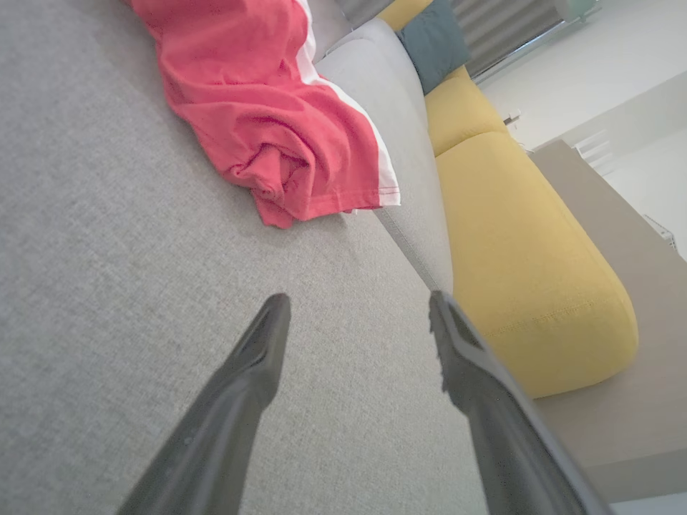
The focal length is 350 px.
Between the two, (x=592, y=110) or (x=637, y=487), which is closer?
(x=637, y=487)

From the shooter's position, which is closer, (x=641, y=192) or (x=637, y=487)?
(x=637, y=487)

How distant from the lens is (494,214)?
105.0 centimetres

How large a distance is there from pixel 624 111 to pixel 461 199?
1.165m

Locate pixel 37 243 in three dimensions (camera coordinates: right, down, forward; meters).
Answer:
(-0.121, -0.006, 0.139)

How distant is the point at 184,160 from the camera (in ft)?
0.710

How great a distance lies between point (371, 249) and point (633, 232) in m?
1.158

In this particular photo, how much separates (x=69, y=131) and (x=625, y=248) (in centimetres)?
136.5

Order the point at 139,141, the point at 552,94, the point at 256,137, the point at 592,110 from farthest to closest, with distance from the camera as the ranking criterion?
the point at 552,94 > the point at 592,110 > the point at 256,137 > the point at 139,141

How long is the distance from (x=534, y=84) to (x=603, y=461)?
251.4 cm

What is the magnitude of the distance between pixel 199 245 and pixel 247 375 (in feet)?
0.459

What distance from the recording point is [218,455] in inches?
2.34

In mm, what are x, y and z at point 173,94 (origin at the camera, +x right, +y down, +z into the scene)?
(-108, -104, 227)

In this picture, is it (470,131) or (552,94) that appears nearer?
(470,131)

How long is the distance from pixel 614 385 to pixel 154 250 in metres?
1.030

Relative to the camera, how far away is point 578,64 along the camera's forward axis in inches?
87.89

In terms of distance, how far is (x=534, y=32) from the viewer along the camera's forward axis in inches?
124.02

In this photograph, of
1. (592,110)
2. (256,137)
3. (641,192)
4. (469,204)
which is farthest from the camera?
(592,110)

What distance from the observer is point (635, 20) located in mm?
2213

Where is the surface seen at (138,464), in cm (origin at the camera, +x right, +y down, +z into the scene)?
(-8.3, 8.4, 13.7)

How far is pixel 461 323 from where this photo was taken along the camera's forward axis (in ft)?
0.289

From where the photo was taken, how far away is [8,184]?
5.45 inches

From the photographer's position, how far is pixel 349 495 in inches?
8.38
